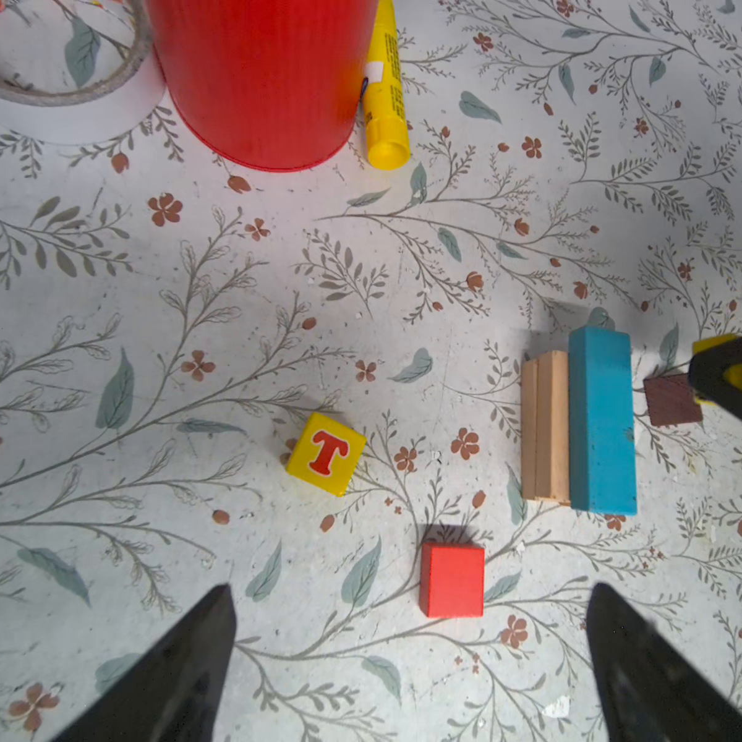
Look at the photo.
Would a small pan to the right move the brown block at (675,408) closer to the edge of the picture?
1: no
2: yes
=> 1
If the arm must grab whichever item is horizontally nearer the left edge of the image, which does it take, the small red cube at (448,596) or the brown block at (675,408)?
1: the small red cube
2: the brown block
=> 1
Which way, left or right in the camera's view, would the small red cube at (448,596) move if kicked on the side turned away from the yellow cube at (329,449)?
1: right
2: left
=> 2
